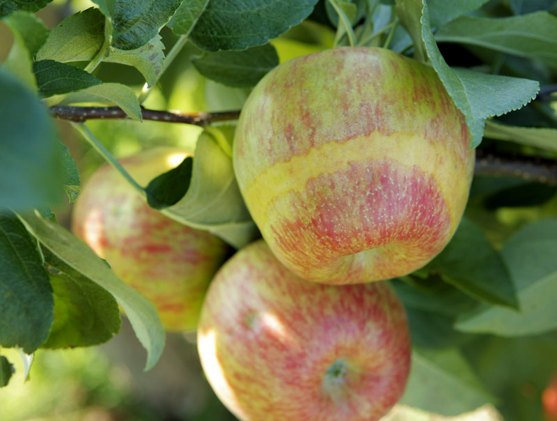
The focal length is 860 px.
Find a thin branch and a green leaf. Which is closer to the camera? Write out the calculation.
Thin branch: pixel (145, 113), depth: about 30.5 cm
Green leaf: pixel (104, 280), depth: about 25.6 cm
Compare the depths: 25.6 < 30.5
Closer to the camera: green leaf
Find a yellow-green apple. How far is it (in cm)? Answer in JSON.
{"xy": [354, 164], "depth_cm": 25.7}
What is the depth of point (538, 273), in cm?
37.0
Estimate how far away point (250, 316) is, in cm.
31.9
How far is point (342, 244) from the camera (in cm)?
26.2
